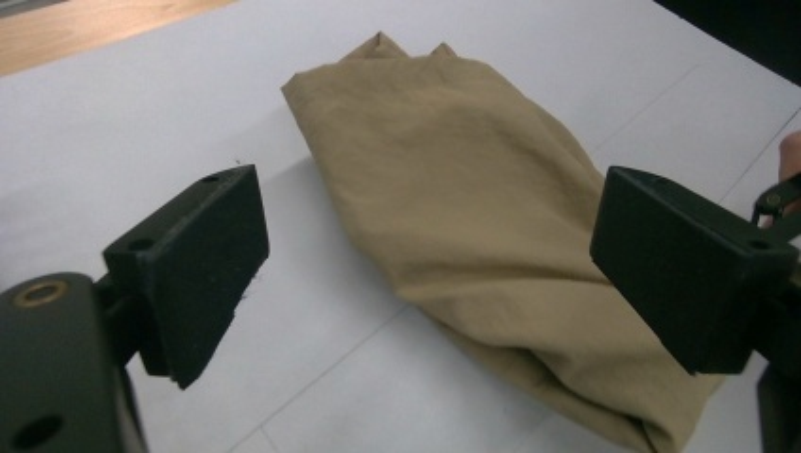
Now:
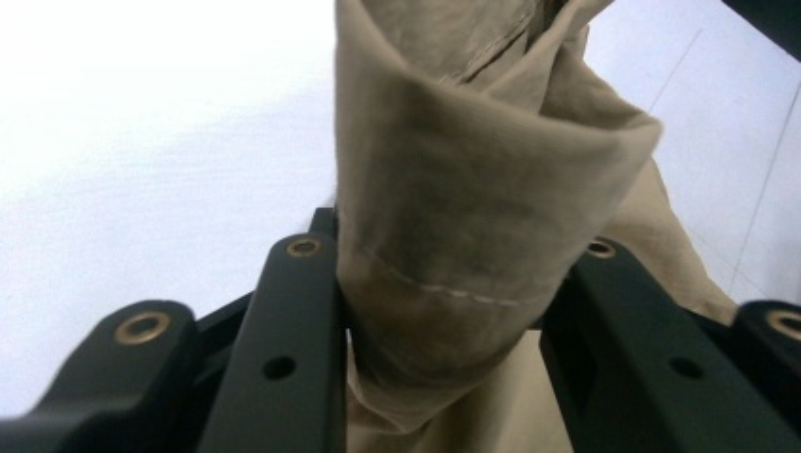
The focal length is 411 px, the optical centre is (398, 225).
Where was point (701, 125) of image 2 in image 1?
[687, 129]
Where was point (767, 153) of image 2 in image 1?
[753, 154]
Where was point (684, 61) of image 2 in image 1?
[679, 85]
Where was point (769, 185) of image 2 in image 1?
[749, 176]
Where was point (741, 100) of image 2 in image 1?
[733, 115]
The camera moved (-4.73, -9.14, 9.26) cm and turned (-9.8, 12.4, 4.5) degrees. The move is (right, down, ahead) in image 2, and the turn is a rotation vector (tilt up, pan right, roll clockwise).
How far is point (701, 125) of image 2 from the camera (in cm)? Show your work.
Match in image 1: (687, 129)
Lens distortion: small
Corrected for the turn = (687, 129) rotated by (9.8, -12.4, -4.5) degrees = (572, 49)
Disparity in x = 572 − 701 = -129 px
Pixels from centre = 572 − 398 = 174 px
Depth = (focal length × move right − pixels from centre × move ahead) / disparity = (411 × (-4.73) − 174 × 9.26) / (-129) = (-1944.03 − 1611.24) / (-129) = -3555.27 / (-129) = 27.6 cm
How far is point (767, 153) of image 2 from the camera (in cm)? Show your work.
Match in image 1: (753, 154)
Lens distortion: small
Corrected for the turn = (753, 154) rotated by (9.8, -12.4, -4.5) degrees = (624, 72)
Disparity in x = 624 − 767 = -143 px
Pixels from centre = 624 − 398 = 226 px
Depth = (focal length × move right − pixels from centre × move ahead) / disparity = (411 × (-4.73) − 226 × 9.26) / (-143) = (-1944.03 − 2092.76) / (-143) = -4036.79 / (-143) = 28.2 cm
